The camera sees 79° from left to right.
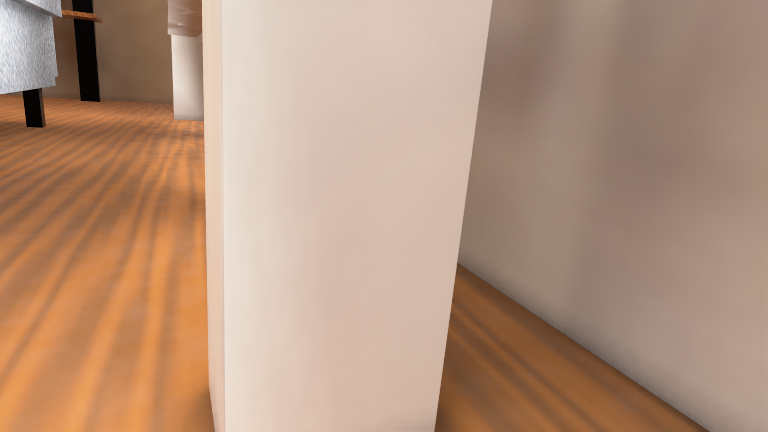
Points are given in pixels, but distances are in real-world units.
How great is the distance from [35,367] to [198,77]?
2.710m

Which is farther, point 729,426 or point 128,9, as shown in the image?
point 128,9

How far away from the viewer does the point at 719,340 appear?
0.450 meters

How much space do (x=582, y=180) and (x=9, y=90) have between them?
70.33 inches

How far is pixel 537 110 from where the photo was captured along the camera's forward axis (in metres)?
0.661

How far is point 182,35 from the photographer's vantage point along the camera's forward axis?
267.3cm

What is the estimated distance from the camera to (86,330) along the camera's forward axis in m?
0.543

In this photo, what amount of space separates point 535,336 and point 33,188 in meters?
1.168

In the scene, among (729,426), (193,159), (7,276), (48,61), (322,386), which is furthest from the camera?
(48,61)

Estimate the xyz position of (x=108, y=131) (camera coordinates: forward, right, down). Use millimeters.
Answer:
(2136, -1266, -388)

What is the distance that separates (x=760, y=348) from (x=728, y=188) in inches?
5.79

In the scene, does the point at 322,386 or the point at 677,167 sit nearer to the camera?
the point at 322,386

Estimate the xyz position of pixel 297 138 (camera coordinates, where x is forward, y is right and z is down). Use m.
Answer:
(0.292, -0.054, -0.049)

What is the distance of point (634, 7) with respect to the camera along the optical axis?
51.9 cm

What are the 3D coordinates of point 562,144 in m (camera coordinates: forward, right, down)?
(0.621, 0.238, -0.096)

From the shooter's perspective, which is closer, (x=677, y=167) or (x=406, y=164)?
(x=406, y=164)

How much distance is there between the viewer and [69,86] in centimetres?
377.1

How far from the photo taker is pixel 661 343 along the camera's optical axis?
1.652 feet

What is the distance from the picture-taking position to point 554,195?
25.09 inches

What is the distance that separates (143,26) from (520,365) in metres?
4.324

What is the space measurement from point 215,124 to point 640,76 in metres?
0.459

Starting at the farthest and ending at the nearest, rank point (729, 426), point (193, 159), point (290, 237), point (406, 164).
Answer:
1. point (193, 159)
2. point (729, 426)
3. point (406, 164)
4. point (290, 237)

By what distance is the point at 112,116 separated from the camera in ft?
9.034
